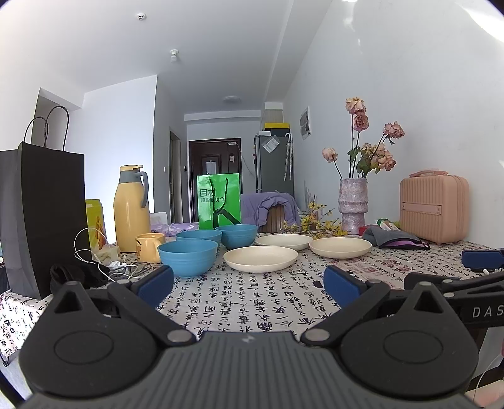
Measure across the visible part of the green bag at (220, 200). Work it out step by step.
Physical size ≈ 16.3 cm
Opposite edges: (198, 202), (239, 200)
Size in pixels = sqrt((239 - 198)^2 + (202 - 200)^2) = 41 px
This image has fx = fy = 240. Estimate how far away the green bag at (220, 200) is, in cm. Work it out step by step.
Depth = focal length * physical size / size in pixels = 240 * 16.3 / 41 = 95.4 cm
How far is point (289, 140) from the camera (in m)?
3.394
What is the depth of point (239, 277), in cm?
51.0
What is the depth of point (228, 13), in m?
1.680
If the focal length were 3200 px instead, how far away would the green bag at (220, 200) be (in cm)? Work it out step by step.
Depth = focal length * physical size / size in pixels = 3200 * 16.3 / 41 = 1272.2 cm
